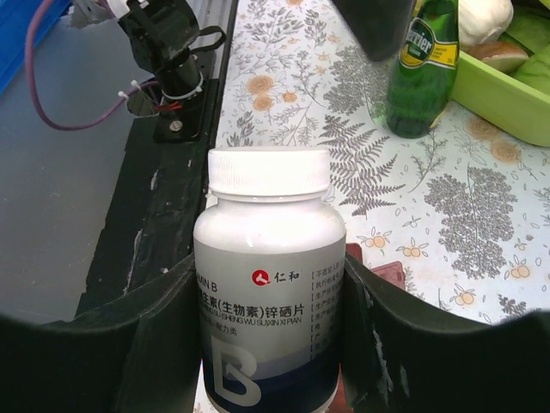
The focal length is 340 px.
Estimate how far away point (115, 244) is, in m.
0.40
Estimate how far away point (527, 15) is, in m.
0.39
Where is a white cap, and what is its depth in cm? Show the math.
Pixel: (251, 171)
Opposite edges: (209, 171), (329, 171)
Size in the image = 329 − 209 = 120 px
Real size ≈ 3.6 cm
Depth = focal length × real size / size in the image = 340 × 3.6 / 120 = 10.2 cm
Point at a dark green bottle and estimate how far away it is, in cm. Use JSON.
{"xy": [423, 77], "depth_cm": 33.3}
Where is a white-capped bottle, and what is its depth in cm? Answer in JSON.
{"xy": [270, 244], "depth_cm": 9.2}
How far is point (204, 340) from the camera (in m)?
0.11
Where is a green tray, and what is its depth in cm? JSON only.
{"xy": [493, 95], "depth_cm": 35.2}
